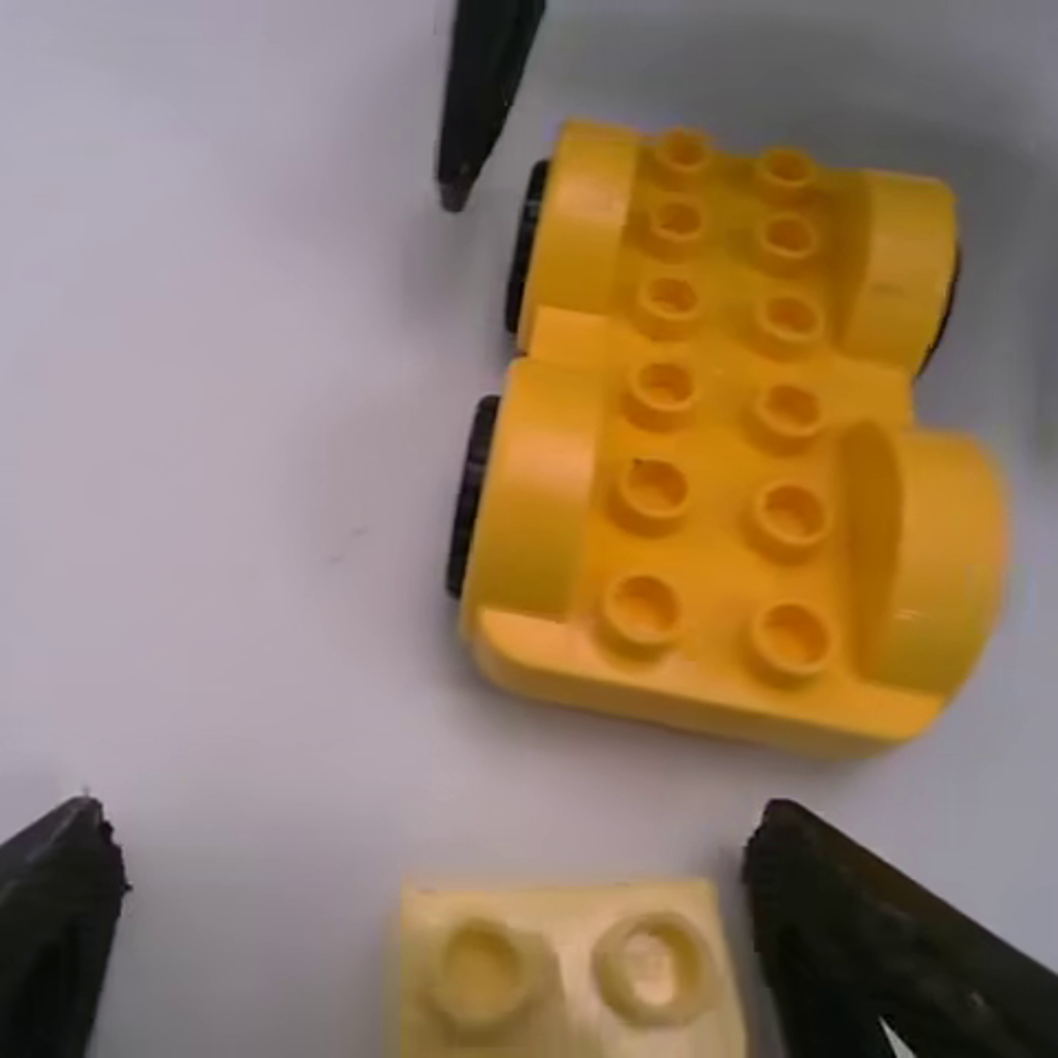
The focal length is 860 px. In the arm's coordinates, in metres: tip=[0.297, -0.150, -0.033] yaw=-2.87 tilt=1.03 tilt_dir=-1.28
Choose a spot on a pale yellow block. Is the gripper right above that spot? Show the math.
Pale yellow block: at (576, 970)
Where the gripper would land: (427, 866)
Offset right in the picture ≈ 0.014 m
Offset up in the picture ≈ -0.014 m
Picture right, in the arm's axes = (cos(yaw), sin(yaw)) = (cos(-2.87), sin(-2.87)) = (-0.963, -0.268)
Picture up, in the arm's axes = (-sin(yaw), cos(yaw)) = (0.268, -0.963)
Move = offset right * picture right + offset up * picture up = 0.014 * (-0.963, -0.268) + (-0.014) * (0.268, -0.963) = (-0.017, 0.010) m
New position = tip + move = (0.297, -0.150) + (-0.017, 0.010) = (0.280, -0.140) m
Length of the move = sqrt((-0.017)^2 + 0.010^2) = 0.01972 m
Lined up (within 0.02 m)? 0.01972 < 0.02, so yes
